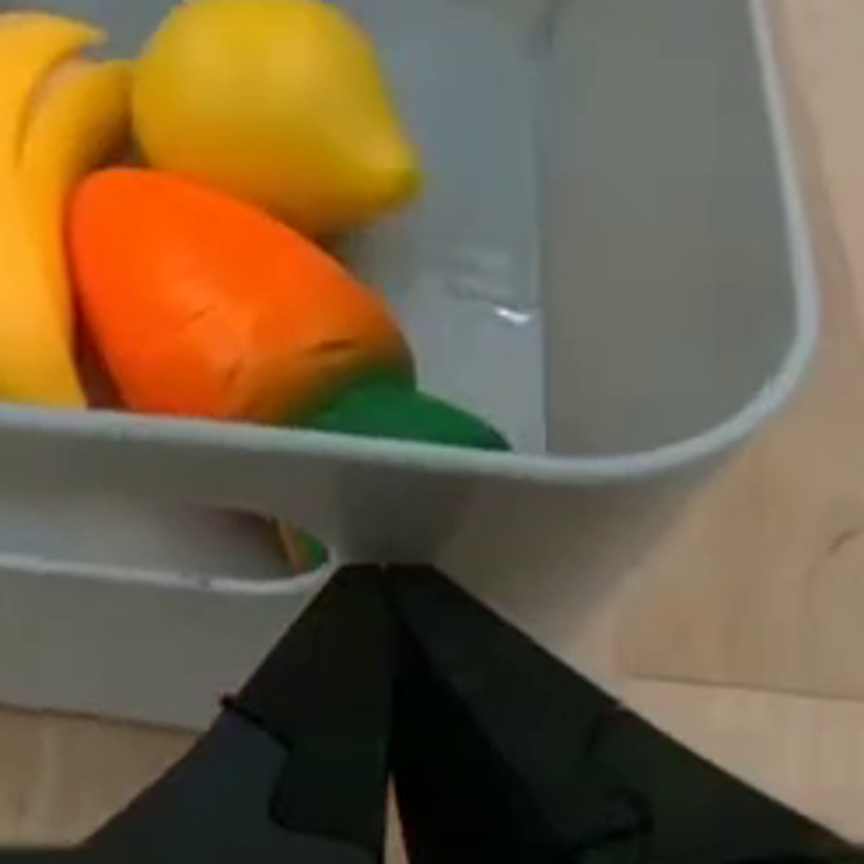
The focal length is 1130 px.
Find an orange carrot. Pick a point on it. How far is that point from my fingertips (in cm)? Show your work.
Where the fingertips would meet: pixel (381, 605), depth ≈ 10.9 cm
Orange carrot: pixel (239, 323), depth ≈ 16.1 cm
Forward = object depth - fingertip depth = 16.1 - 10.9 = 5.2 cm
Right of the fingertips ≈ -1.5 cm
Down from the fingertips ≈ -3.1 cm
Total distance = √(forward² + right² + down²) = √(5.2² + (-1.5)² + (-3.1)²) = 6.2 cm
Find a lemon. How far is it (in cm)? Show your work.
Position in the image: (260, 96)
Edges: (149, 44), (418, 162)
Size in the image = √((418 - 149)² + (162 - 44)²) = 294 px
Real size ≈ 5.0 cm
Depth = focal length · real size / size in the image = 1130 · 5.0 / 294 = 19.2 cm
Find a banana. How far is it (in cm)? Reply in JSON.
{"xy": [5, 124], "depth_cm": 18.3}
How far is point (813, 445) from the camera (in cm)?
18.8
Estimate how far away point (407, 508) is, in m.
0.098
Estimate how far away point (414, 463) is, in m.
0.093
